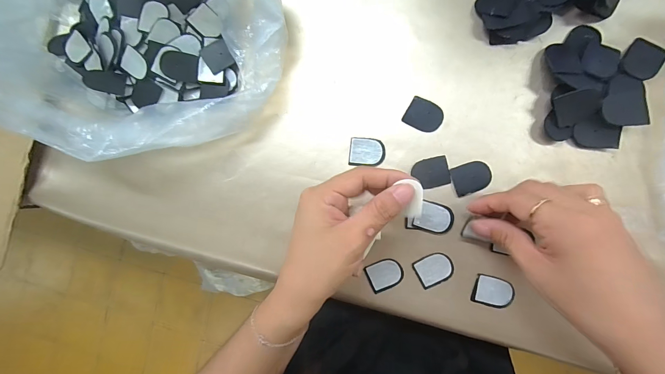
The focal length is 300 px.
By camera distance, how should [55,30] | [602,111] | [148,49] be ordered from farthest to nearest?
[55,30] → [148,49] → [602,111]

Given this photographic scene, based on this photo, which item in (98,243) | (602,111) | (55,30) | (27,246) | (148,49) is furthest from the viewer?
(98,243)

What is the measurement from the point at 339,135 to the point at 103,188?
279 millimetres

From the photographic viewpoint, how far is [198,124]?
0.295 m

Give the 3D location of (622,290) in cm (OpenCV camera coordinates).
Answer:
(16.4, 5.8, 16.8)

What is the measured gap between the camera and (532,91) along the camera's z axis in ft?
0.871

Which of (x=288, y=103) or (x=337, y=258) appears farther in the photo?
(x=288, y=103)

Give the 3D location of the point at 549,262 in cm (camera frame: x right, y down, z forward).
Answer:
(14.3, 5.0, 19.6)

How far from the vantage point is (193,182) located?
0.311 m

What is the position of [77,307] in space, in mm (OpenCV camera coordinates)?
(-1125, 533, 1306)

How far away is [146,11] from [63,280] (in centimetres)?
139.3

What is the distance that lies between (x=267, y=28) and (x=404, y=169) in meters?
0.178

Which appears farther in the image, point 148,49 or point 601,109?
point 148,49

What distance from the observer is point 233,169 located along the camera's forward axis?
30.5 centimetres

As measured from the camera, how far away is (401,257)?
11.21 inches

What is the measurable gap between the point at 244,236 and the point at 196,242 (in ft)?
0.194

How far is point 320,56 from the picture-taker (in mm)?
297

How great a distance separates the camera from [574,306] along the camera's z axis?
0.609 feet

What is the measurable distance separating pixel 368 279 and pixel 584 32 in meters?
0.291

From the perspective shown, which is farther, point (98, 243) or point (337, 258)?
point (98, 243)

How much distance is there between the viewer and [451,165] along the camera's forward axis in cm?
27.6

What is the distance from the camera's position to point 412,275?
28.4 centimetres

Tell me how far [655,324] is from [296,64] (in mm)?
324
